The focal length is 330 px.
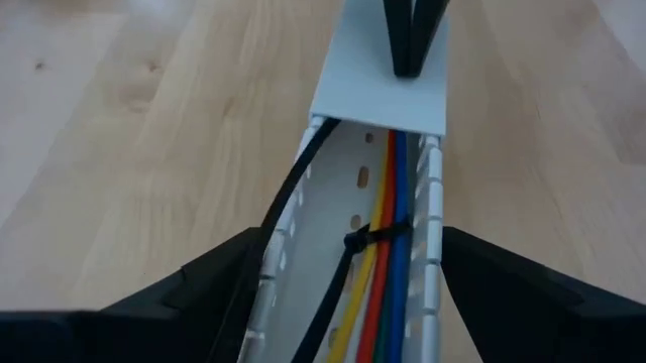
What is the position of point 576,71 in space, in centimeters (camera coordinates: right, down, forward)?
(16.3, -7.4, 20.9)

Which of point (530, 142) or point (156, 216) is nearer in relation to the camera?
point (156, 216)

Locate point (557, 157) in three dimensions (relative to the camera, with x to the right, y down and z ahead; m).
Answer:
(0.125, -0.014, 0.173)

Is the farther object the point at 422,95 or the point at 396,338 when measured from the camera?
the point at 422,95

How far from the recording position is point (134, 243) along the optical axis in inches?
5.73

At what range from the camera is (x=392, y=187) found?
145 mm

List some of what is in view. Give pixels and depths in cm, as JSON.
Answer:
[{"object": "ziptie", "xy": [377, 238], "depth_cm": 13.3}, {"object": "channel", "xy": [348, 193], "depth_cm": 15.4}]

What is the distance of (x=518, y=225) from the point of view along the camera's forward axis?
0.153m

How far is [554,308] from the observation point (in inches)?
2.39

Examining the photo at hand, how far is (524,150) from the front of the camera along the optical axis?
0.577 feet

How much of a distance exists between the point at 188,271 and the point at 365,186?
99 mm

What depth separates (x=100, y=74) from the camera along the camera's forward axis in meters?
0.202

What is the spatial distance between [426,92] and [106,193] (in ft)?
0.514

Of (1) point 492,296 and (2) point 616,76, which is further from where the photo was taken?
(2) point 616,76

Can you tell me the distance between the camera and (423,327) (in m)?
0.092

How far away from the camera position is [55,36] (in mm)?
220

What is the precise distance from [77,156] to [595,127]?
0.935 feet

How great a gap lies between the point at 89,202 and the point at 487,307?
172mm
